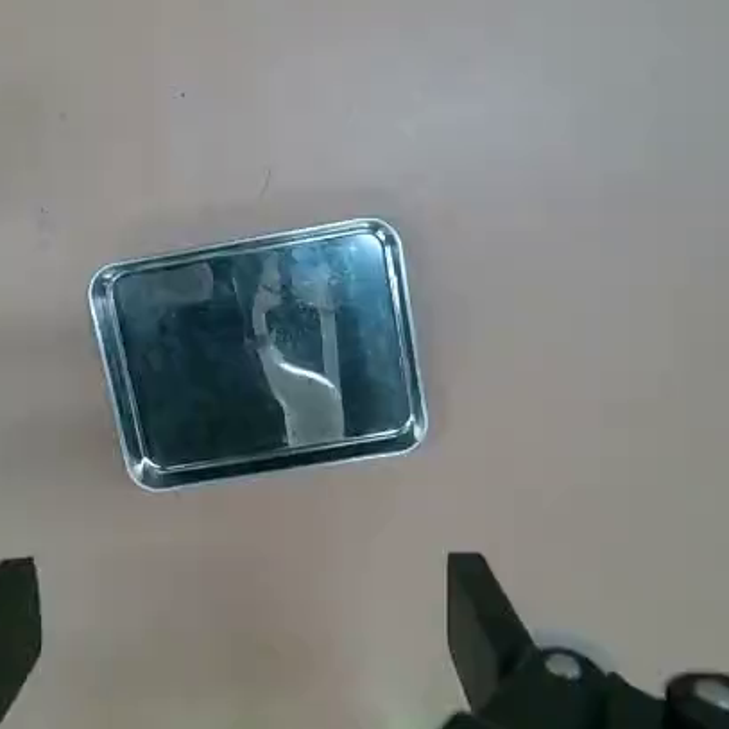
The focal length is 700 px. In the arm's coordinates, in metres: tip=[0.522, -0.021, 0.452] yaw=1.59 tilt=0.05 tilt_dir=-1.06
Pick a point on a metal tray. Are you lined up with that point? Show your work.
Metal tray: at (258, 353)
Going straight down, the gripper lands at: (304, 307)
Error right in the image ~ -0.040 m
Error up in the image ~ -0.039 m
Image right, in the arm's axes = (cos(yaw), sin(yaw)) = (cos(1.59), sin(1.59)) = (-0.019, 1.000)
Image up, in the arm's axes = (-sin(yaw), cos(yaw)) = (-1.000, -0.019)
Move = error right * image right + error up * image up = -0.040 * (-0.019, 1.000) + (-0.039) * (-1.000, -0.019) = (0.040, -0.039) m
New position = tip + move = (0.522, -0.021) + (0.040, -0.039) = (0.562, -0.060) m
Distance to move = sqrt(0.040**2 + (-0.039)**2) = 0.056 m
Lined up (within 0.02 m)? 0.056 >= 0.02, so no
